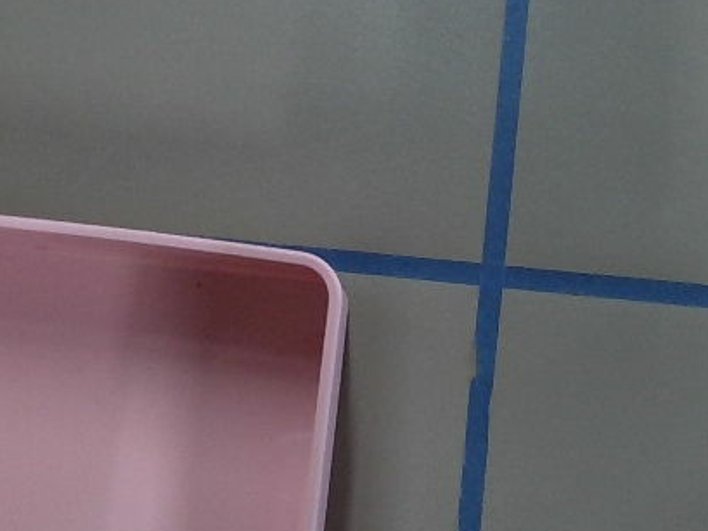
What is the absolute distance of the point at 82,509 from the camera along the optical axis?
1.228 feet

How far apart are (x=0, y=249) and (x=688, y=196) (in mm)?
317

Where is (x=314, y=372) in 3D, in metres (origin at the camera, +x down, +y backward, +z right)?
(0.048, -0.365, -0.018)

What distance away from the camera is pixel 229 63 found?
373 millimetres

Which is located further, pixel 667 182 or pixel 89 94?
pixel 89 94

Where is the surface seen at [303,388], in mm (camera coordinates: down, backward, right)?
(55, -365, -23)

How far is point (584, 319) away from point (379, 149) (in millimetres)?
119

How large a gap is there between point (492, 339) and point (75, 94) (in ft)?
0.75

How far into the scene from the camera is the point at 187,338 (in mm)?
371

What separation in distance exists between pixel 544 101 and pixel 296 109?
0.11 metres

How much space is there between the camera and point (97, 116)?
37.9 cm

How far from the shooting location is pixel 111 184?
377mm

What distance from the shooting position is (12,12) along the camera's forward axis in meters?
0.38

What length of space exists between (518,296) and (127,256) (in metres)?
0.18

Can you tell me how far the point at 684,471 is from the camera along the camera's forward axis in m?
0.35

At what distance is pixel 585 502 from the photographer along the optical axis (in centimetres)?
35.4

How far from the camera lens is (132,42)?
0.38 metres

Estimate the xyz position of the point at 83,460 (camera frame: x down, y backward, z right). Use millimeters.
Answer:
(90, -375, -124)

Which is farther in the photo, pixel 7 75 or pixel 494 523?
pixel 7 75

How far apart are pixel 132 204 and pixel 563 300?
203 mm

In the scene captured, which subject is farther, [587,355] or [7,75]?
[7,75]
